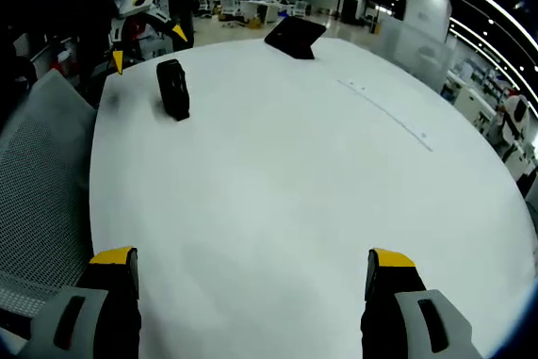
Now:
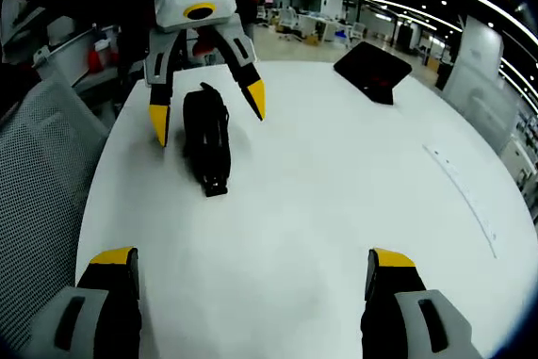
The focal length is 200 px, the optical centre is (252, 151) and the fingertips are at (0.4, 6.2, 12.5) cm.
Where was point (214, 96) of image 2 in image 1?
[174, 63]
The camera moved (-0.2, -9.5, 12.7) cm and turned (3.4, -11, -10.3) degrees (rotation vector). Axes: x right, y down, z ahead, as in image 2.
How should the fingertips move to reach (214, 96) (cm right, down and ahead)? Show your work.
Same point in image 1: (174, 63)
Lens distortion: too large to triangulate
Estimated depth ≈ 21.6 cm
Right of the camera ≈ -4.3 cm
Down from the camera ≈ -6.2 cm
From the fingertips = (right, down, depth) - fingertips = (-4.3, -6.2, 21.6) - (0.4, 6.2, 12.5) = (-4.7, -12.4, 9.1) cm
Between the fingers? no
